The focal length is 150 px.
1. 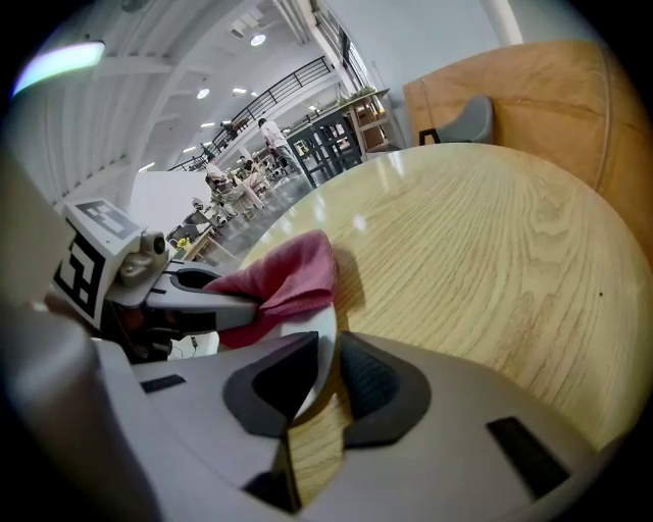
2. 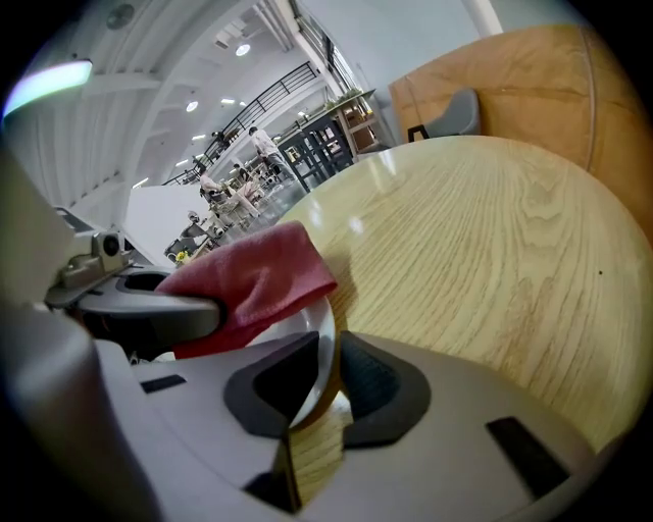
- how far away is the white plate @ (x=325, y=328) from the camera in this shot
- 113 millimetres
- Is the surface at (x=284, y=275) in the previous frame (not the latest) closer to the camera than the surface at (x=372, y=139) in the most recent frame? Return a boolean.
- true
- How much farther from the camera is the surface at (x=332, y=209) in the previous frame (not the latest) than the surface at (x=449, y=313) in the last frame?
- 173 millimetres
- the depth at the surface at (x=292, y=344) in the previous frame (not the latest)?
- 82 millimetres
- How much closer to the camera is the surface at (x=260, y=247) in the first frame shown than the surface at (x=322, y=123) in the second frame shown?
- 1300 millimetres
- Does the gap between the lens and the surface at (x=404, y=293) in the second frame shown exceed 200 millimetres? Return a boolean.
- false
